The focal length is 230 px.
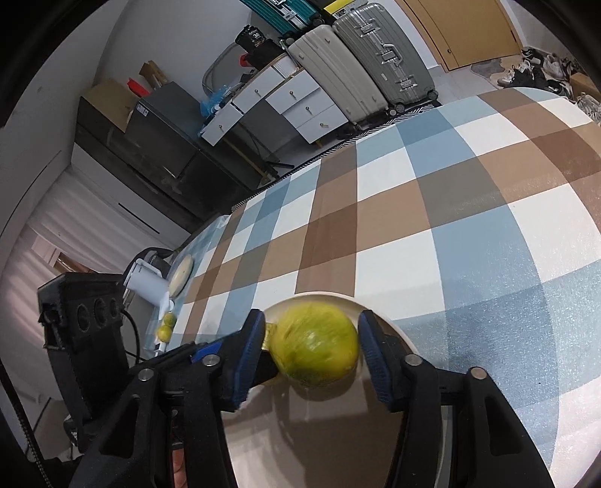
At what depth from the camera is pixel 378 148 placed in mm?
263

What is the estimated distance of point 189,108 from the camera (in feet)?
5.064

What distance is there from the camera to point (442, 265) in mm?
137

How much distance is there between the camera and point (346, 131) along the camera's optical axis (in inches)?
56.34

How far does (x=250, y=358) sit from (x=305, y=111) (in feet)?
5.321

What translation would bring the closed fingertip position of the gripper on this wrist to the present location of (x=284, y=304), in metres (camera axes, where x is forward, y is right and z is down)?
(0.050, -0.022, -0.001)

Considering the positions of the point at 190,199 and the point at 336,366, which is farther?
the point at 190,199

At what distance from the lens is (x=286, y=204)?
34.0 centimetres

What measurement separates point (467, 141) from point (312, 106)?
1.444 m

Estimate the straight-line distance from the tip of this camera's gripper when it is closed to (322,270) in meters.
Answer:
0.088

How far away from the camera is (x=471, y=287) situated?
115 millimetres

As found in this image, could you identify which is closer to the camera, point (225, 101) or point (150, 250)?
point (225, 101)

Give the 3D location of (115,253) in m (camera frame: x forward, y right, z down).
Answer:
(2.424, -2.819, -0.092)

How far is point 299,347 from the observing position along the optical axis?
106 mm

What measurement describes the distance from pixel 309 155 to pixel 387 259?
5.576 feet

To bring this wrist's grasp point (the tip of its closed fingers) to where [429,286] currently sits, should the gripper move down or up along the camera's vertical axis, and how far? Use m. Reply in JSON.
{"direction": "up", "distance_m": 0.019}

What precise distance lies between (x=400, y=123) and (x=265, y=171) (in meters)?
1.951

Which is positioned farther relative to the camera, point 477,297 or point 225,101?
point 225,101

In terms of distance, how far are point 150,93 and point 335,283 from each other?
2275 millimetres

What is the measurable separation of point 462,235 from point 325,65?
144.9 cm

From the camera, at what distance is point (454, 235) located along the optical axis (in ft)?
0.462

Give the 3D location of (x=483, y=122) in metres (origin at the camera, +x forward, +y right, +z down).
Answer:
(0.163, 0.188, -0.150)

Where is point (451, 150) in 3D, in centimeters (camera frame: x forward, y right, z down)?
(17.9, 14.0, -10.8)

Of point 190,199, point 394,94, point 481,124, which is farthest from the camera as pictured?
point 190,199

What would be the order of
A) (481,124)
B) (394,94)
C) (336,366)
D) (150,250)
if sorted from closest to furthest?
1. (336,366)
2. (481,124)
3. (394,94)
4. (150,250)

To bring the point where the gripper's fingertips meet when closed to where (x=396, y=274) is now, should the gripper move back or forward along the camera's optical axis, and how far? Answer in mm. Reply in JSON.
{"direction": "forward", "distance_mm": 29}

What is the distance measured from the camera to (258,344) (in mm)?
97
